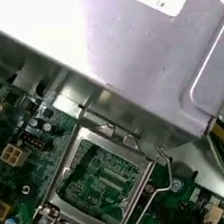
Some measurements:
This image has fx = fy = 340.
The distance from the camera to the spot at column 120, row 203 is 20.3 cm.
In this photo, of the spot at column 23, row 135 and the spot at column 156, row 41, the one closer to the camera is the spot at column 156, row 41.
distance from the spot at column 156, row 41 to the spot at column 142, row 97 is roughly 1.2 cm
The estimated depth of the spot at column 210, row 166 from the camera is 20.7 cm.
The spot at column 178, row 173 is at a depth of 20.2 cm.
